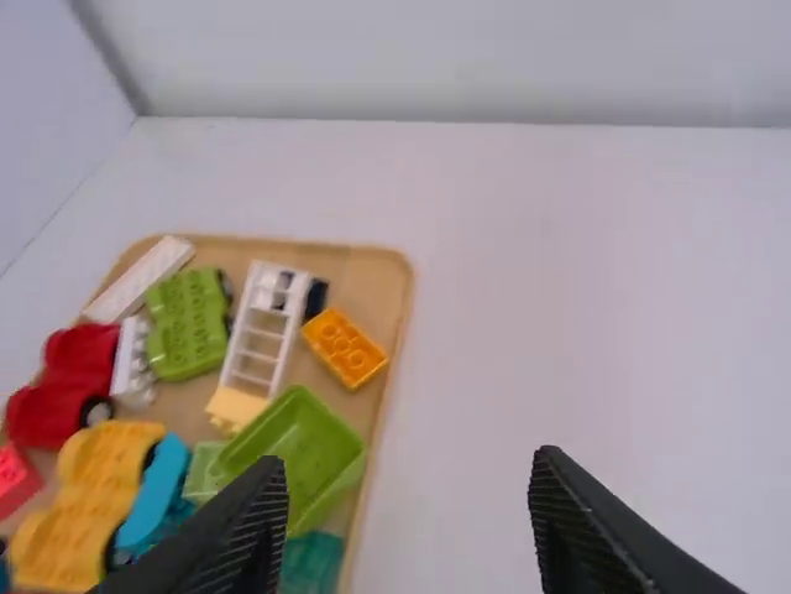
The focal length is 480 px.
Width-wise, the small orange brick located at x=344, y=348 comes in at 3.4 cm.
